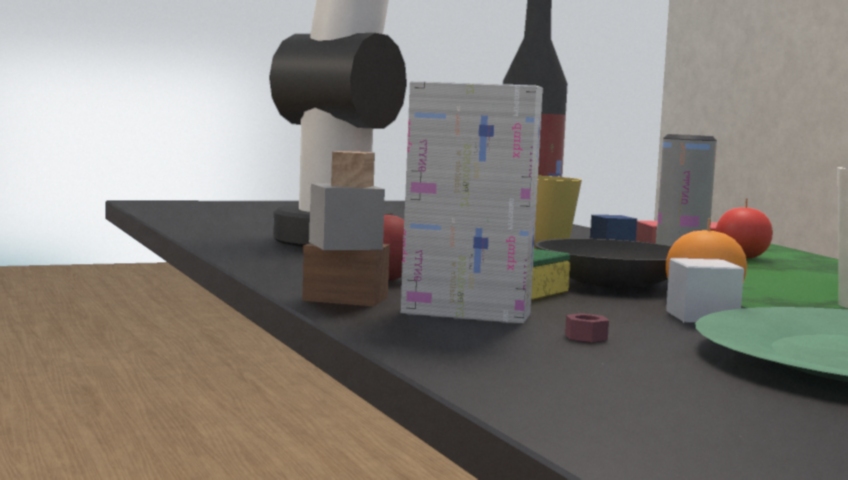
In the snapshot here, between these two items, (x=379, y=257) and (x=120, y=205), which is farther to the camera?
(x=120, y=205)

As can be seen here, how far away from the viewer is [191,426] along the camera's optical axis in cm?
259.0

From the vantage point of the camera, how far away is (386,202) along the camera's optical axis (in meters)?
1.68

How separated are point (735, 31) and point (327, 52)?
16.061 feet

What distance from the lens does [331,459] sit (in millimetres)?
2389

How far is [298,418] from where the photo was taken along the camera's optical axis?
2695 mm

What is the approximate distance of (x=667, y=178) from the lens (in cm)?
105.0

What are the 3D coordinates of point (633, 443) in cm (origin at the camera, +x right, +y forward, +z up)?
(9.5, 47.1, -9.2)

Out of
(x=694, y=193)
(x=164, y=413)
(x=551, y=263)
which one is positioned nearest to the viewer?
(x=551, y=263)

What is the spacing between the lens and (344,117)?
108.8 centimetres

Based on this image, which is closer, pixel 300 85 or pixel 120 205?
pixel 300 85

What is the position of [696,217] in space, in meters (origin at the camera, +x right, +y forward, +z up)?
(0.273, 1.042, 0.023)

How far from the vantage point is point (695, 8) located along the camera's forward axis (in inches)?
231.46

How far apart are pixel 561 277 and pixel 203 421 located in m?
1.94

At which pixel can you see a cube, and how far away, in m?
[703,288], 0.760 m

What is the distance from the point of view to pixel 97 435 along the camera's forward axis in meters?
2.49

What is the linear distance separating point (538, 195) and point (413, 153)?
1.270 feet

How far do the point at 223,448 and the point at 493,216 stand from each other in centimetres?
185.2
